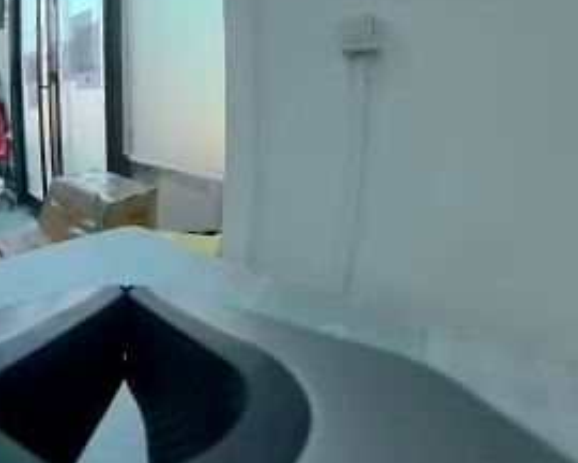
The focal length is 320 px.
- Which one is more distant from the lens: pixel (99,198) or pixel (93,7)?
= pixel (93,7)
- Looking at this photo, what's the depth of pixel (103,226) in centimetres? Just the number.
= 107.8
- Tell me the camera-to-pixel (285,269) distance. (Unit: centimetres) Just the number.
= 98.0
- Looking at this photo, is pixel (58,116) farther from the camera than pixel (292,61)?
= yes
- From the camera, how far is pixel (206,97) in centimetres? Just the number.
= 125.2
